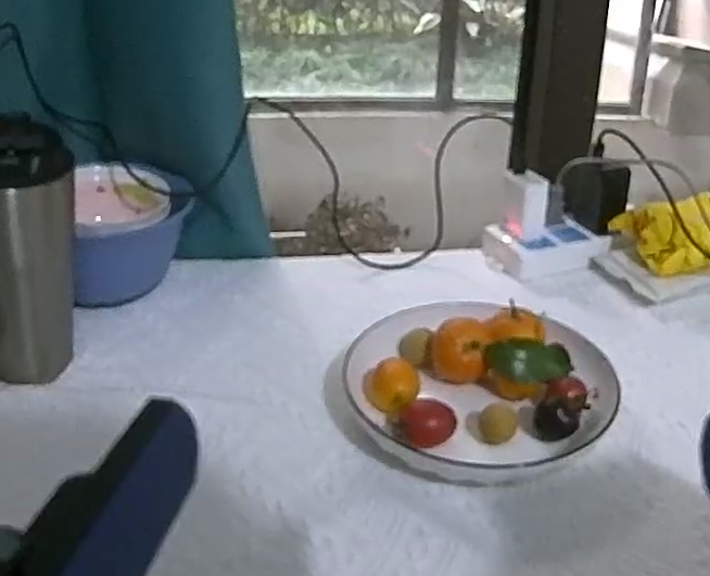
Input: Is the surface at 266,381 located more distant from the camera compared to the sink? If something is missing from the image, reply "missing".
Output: missing
Input: How much is the distance from the flask at pixel 12,267 to the surface at 628,534? Answer in a sentence. If something is missing from the image, reply "missing".
Output: They're about 0.380 m apart.
Input: Can you see the fruits?
Output: yes
